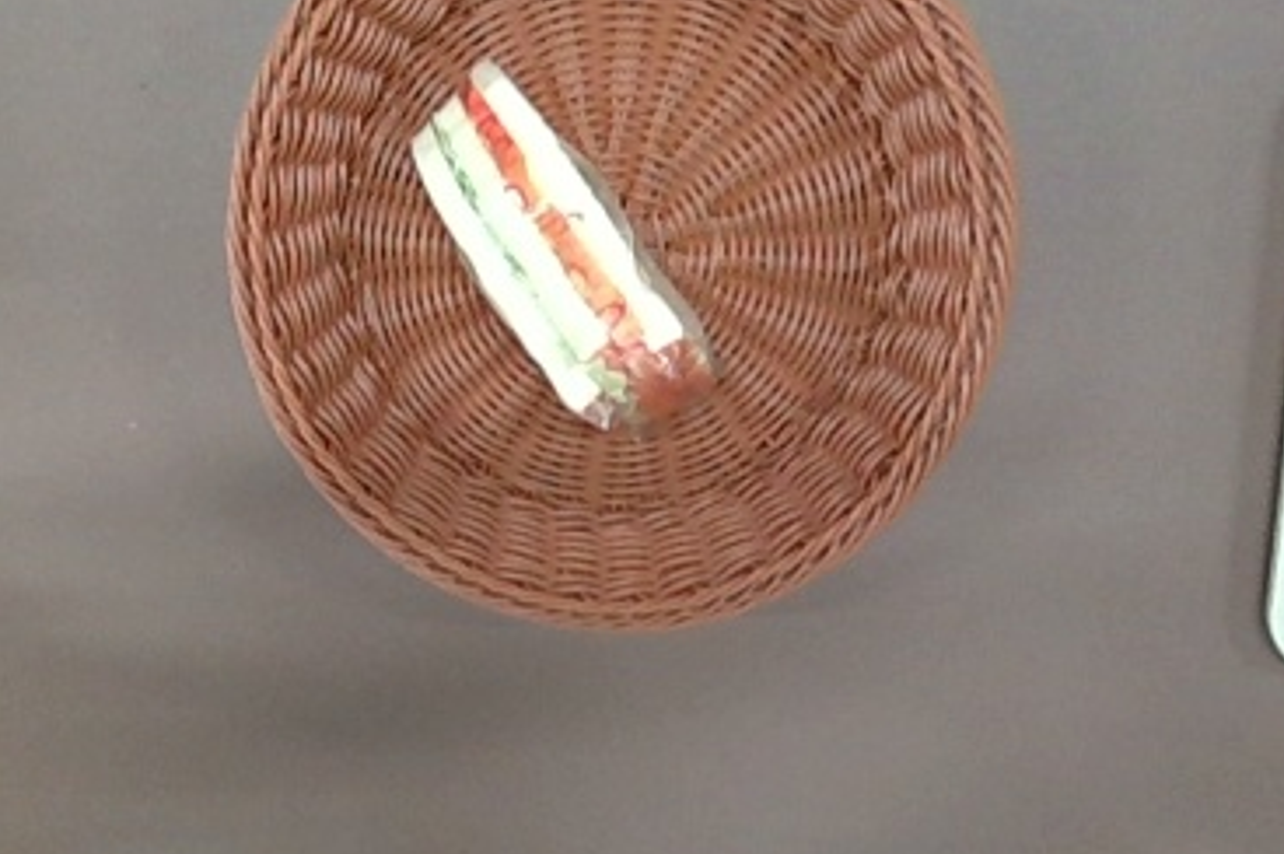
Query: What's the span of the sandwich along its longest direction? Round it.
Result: Around 14 cm long.
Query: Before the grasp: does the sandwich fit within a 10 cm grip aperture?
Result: yep
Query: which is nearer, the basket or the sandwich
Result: The sandwich is closest.
